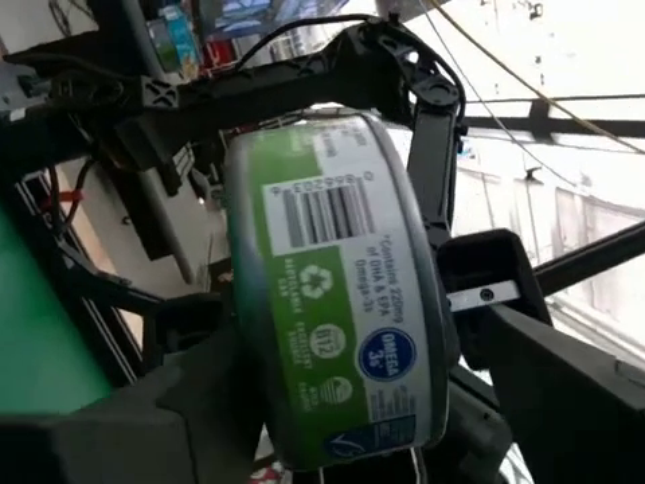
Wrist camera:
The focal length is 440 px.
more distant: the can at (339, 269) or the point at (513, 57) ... the point at (513, 57)
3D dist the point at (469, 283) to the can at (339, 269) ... 0.147 metres
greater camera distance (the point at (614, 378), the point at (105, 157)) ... the point at (105, 157)
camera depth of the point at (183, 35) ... 0.716 metres
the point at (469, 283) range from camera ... 0.210 metres
